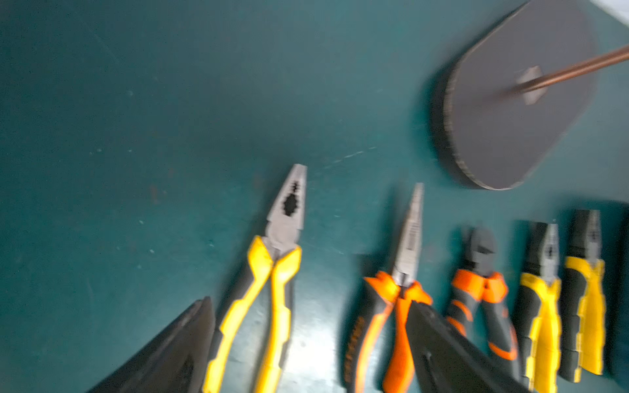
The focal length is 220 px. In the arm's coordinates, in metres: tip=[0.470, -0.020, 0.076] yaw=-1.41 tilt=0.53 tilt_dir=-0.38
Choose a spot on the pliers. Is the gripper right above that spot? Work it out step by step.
Pliers: at (391, 290)
Spot straight below the gripper: (288, 270)
Gap right in the picture: about 0.078 m
Gap up in the picture: about -0.022 m
Picture right, in the arm's axes = (cos(yaw), sin(yaw)) = (cos(-1.41), sin(-1.41)) = (0.160, -0.987)
Picture up, in the arm's axes = (-sin(yaw), cos(yaw)) = (0.987, 0.160)
Move = gap right * picture right + gap up * picture up = 0.078 * (0.160, -0.987) + (-0.022) * (0.987, 0.160) = (-0.009, -0.081) m
New position = tip + move = (0.470, -0.020) + (-0.009, -0.081) = (0.461, -0.101) m
Length of the move = sqrt((-0.009)^2 + (-0.081)^2) = 0.081 m
Lined up (within 0.02 m)? 0.081 >= 0.02, so no
